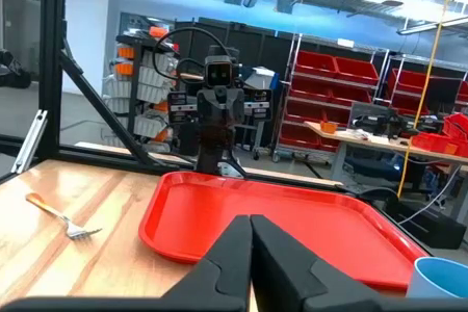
Tell me whether the blue cup @ (x=445, y=279) is left or right of the end effector.
Answer:
right
How far forward of the tool tip is the blue cup @ (x=445, y=279), along the tool axis? In centimeters, please.
Answer:
17.9 centimeters
Along the approach direction, how far is the fork @ (x=75, y=232) past the fingertips? In centimeters, please.
Answer:
30.1 centimeters
I'm aiming for the fork @ (x=75, y=232): left or right from here?
Answer:
left
Per the end effector's camera, does it need to go up or down to point at the fork @ (x=75, y=232)?
Answer:
down
The blue cup @ (x=445, y=279): how far above or below the gripper axis, as the wrist camera sees it? In centimeters, please.
Answer:
16.3 centimeters down
